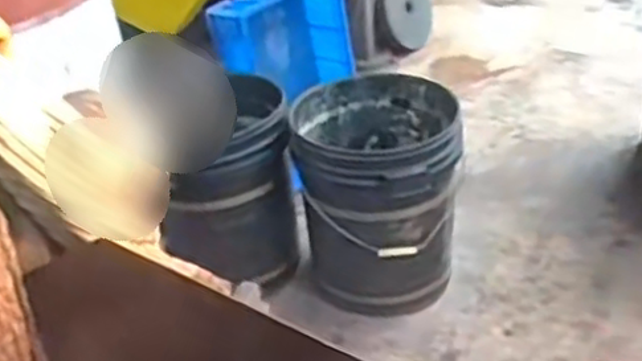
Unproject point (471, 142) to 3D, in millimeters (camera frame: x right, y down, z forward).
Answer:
(464, -118, 2555)

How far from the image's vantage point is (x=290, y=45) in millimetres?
2509

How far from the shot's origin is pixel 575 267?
6.439 ft

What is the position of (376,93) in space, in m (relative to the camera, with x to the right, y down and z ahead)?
(0.133, -0.208, 1.979)

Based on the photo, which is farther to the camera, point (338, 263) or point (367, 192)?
point (338, 263)

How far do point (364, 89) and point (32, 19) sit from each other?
765mm

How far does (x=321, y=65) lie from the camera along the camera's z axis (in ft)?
8.469

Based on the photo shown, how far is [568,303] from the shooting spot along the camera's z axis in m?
1.838

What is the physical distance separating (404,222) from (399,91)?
37.0 centimetres

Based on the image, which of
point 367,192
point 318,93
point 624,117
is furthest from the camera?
point 624,117

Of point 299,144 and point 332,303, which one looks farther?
point 332,303

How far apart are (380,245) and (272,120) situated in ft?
1.274

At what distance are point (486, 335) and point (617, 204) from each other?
1.999 feet

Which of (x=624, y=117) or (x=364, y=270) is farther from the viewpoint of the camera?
(x=624, y=117)

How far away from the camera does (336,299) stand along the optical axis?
6.284ft

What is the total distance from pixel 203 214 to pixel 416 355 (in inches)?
21.85

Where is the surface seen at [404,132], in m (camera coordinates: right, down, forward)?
(0.198, -0.113, 1.969)

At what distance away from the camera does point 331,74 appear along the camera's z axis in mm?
2608

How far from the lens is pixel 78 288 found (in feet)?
1.758

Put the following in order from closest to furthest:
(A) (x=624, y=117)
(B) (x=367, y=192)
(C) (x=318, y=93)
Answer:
(B) (x=367, y=192) < (C) (x=318, y=93) < (A) (x=624, y=117)

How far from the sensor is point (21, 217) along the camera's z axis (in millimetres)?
571

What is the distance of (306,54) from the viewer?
254.8cm

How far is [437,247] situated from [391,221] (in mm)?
218
